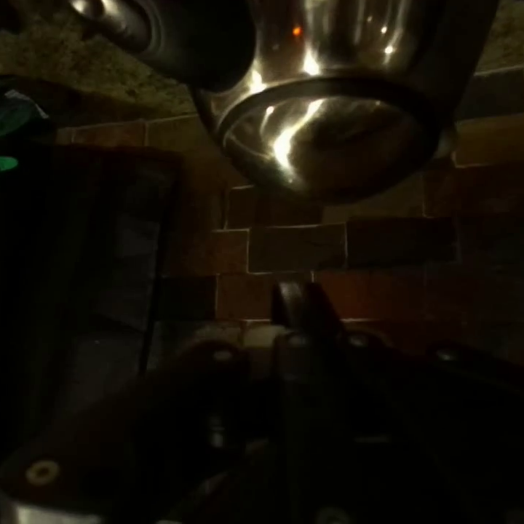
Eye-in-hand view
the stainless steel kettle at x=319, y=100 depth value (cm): 18
